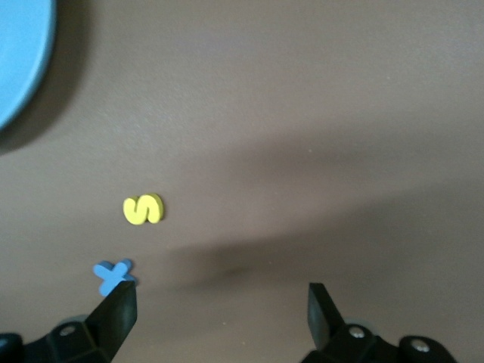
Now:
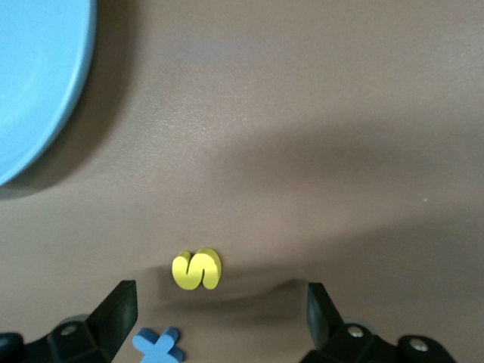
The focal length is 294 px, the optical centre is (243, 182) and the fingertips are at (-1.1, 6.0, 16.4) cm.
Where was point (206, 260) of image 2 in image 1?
[149, 200]
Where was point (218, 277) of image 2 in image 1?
[161, 214]
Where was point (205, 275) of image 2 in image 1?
[150, 212]
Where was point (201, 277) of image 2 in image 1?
[146, 214]
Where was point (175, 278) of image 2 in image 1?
[126, 215]
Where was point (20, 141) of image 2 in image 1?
out of view
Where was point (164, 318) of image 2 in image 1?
[117, 248]
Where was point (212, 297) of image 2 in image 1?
[157, 231]
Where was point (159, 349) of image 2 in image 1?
[116, 275]
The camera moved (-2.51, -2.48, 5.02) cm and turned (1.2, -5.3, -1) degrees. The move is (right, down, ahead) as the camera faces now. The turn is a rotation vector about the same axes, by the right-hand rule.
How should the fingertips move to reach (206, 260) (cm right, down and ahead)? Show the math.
Match in image 1: (149, 200)
Lens distortion: small
Corrected for the turn = (149, 200) rotated by (-1.2, 5.3, 1) degrees = (178, 204)
Disparity in y = 204 - 260 = -56 px
Pixels from centre = 204 - 182 = 22 px
Depth = (focal length · move down - pixels from centre · move ahead) / disparity = (294 · (-2.48) - 22 · 5.02) / (-56) = (-729.12 - 110.44) / (-56) = -839.56 / (-56) = 15.0 cm
Right of the camera = (x - centre x) · depth / focal length = (206 - 243) · 15.0 / 294 = -1.9 cm
Down from the camera = (y - centre y) · depth / focal length = (260 - 182) · 15.0 / 294 = 4.0 cm
From the fingertips = (right, down, depth) - fingertips = (-1.9, 4.0, 15.0) - (-1.1, 6.0, 16.4) = (-0.8, -2.0, -1.4) cm
Would the fingertips close on that exact spot? no
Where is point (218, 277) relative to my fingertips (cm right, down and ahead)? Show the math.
Match in image 1: (161, 214)
Lens distortion: small
Corrected for the turn = (161, 214) rotated by (-1.2, 5.3, 1) degrees = (189, 218)
Disparity in y = 218 - 277 = -59 px
Pixels from centre = 218 - 182 = 36 px
Depth = (focal length · move down - pixels from centre · move ahead) / disparity = (294 · (-2.48) - 36 · 5.02) / (-59) = (-729.12 - 180.72) / (-59) = -909.84 / (-59) = 15.4 cm
Right of the camera = (x - centre x) · depth / focal length = (218 - 243) · 15.4 / 294 = -1.3 cm
Down from the camera = (y - centre y) · depth / focal length = (277 - 182) · 15.4 / 294 = 5.0 cm
From the fingertips = (right, down, depth) - fingertips = (-1.3, 5.0, 15.4) - (-1.1, 6.0, 16.4) = (-0.2, -1.0, -1.0) cm
Would the fingertips close on that exact spot? maybe
